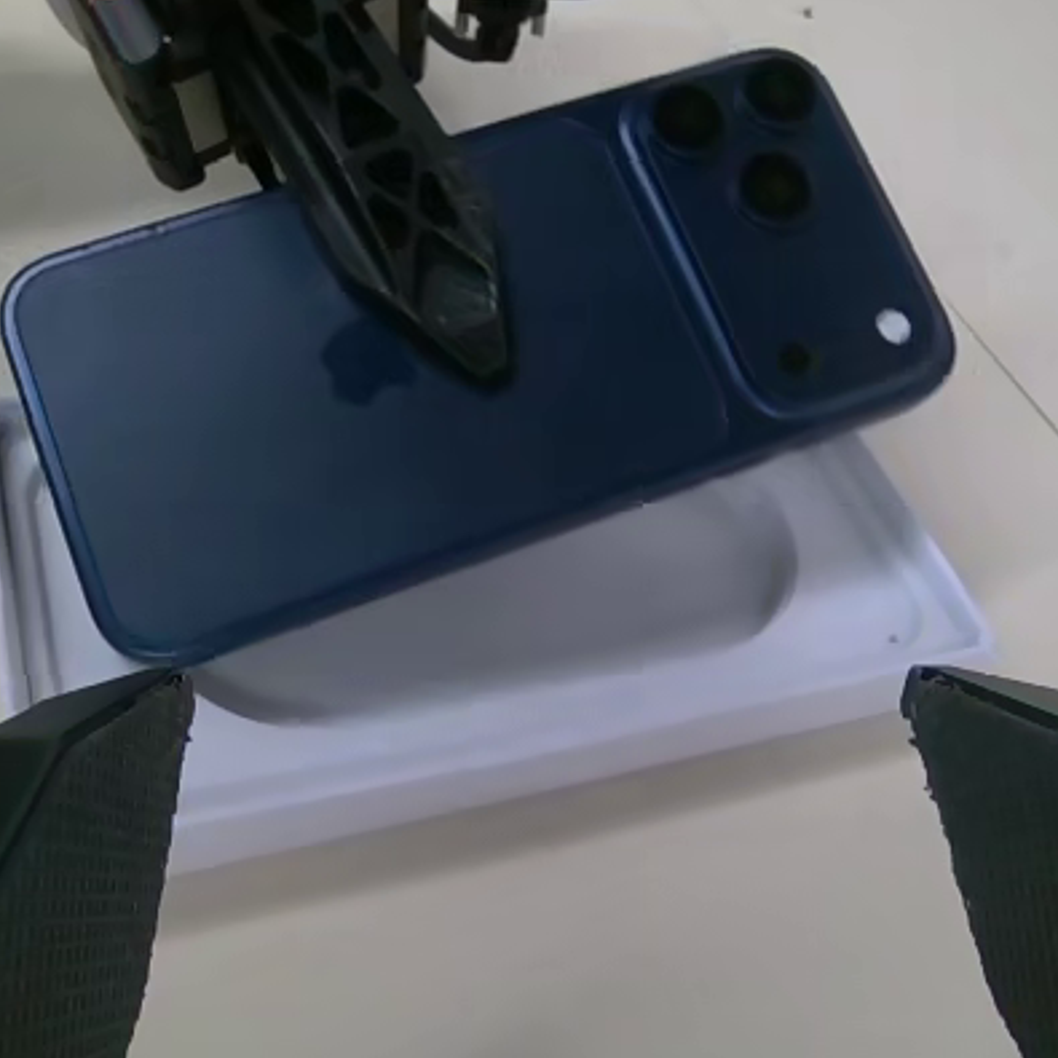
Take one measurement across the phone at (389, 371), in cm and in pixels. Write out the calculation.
Physical span ≈ 14.9 cm
Endpoints: (51, 484), (887, 206)
Span in pixels = sqrt((887 - 51)^2 + (484 - 206)^2) = 881 px
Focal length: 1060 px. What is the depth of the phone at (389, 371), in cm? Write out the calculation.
Depth = focal length * physical span / span in pixels = 1060 * 14.9 / 881 = 17.9 cm
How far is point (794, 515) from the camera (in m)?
0.223
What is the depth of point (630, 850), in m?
0.176
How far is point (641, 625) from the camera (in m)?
0.200
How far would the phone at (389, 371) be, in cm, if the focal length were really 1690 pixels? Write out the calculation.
Depth = focal length * physical span / span in pixels = 1690 * 14.9 / 881 = 28.6 cm
